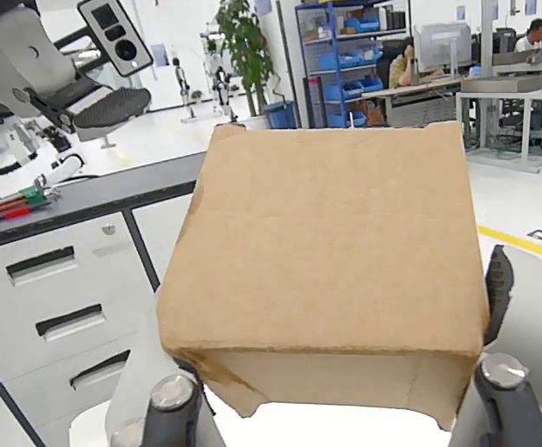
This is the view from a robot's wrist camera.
Query: Give me the difference in range between the spot at <330, 109> and the spot at <112, 245>, the first being farther. Round it.
Result: 403 cm.
Query: Give me the difference in range between the spot at <32, 400> and the spot at <382, 374>, the first being farther. Round it.
Result: 89 cm.
Query: Give me the difference in range between the spot at <445, 77> and the spot at <75, 207>, the first being farther. Round it.
Result: 306 cm.
Query: Could you estimate how far the spot at <148, 0> is from the camera? Round it.
Result: 660 cm.
